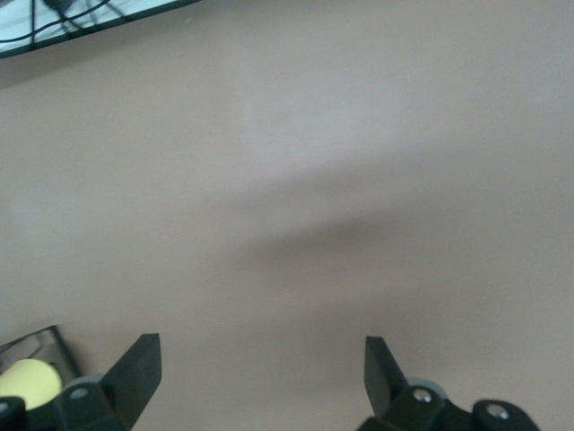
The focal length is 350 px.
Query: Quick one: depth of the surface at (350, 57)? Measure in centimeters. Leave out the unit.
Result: 44.8
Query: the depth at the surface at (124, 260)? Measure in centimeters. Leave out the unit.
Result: 51.4
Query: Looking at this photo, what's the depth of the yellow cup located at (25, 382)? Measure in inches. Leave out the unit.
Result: 17.7
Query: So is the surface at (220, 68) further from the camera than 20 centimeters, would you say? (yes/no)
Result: Yes
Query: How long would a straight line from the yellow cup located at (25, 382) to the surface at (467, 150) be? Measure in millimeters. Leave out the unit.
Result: 655
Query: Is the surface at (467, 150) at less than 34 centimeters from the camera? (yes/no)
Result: No
